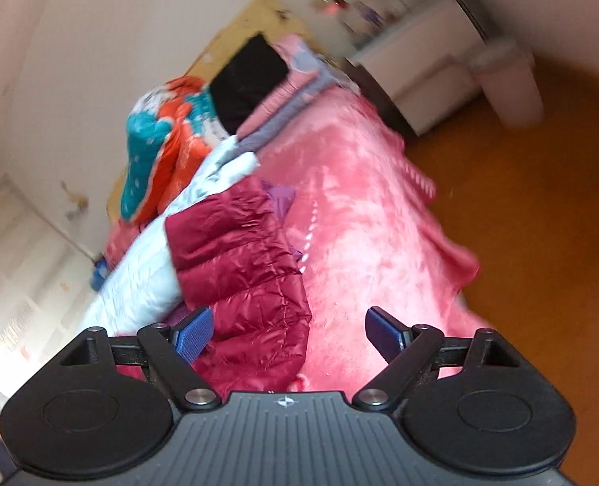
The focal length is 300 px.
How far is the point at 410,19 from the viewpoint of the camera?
849 millimetres

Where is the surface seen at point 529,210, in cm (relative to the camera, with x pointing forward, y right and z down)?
(61.2, 61.8, -8.8)

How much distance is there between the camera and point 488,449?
0.119ft

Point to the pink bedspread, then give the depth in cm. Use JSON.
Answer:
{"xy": [369, 242], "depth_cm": 28.0}

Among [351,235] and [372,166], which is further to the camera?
[372,166]

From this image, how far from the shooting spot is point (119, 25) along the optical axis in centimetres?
111.5

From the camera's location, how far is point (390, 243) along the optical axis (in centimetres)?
28.2

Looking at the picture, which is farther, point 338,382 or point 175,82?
point 175,82

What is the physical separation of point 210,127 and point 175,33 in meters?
0.736

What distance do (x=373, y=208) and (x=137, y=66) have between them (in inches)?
67.29

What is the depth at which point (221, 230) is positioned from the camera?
25.9 centimetres

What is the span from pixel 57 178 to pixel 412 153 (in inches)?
101.71

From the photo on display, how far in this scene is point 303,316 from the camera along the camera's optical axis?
0.231m

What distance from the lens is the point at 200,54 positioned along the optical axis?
122.7 centimetres

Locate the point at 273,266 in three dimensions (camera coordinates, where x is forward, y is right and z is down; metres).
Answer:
(0.247, -0.022, 0.020)

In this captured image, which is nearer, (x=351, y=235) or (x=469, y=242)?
(x=351, y=235)

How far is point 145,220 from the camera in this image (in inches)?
51.59

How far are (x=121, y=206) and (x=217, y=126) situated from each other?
0.631m
